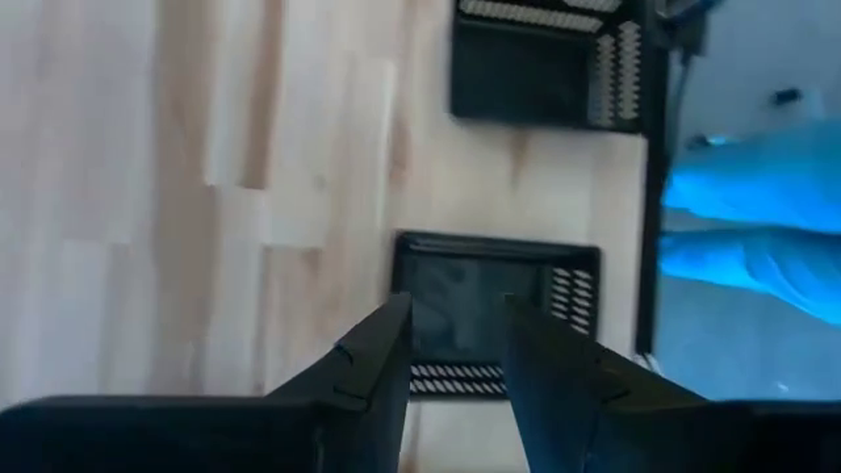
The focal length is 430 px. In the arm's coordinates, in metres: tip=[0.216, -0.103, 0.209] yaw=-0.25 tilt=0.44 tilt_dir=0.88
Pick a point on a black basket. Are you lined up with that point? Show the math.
Black basket: at (456, 271)
Going straight down, the gripper lands at: (381, 277)
Gap right in the image ≈ 0.060 m
Gap up in the image ≈ 0.004 m
Image right, in the arm's axes = (cos(yaw), sin(yaw)) = (cos(-0.25), sin(-0.25)) = (0.969, -0.247)
Image up, in the arm's axes = (-sin(yaw), cos(yaw)) = (0.247, 0.969)
Move = gap right · image right + gap up · image up = 0.060 · (0.969, -0.247) + 0.004 · (0.247, 0.969) = (0.059, -0.011) m
Goal = tip + move = (0.216, -0.103) + (0.059, -0.011) = (0.275, -0.114) m
Length of the move = √(0.059² + (-0.011)²) = 0.060 m
Lined up (within 0.02 m)? 0.060 ≥ 0.02, so no
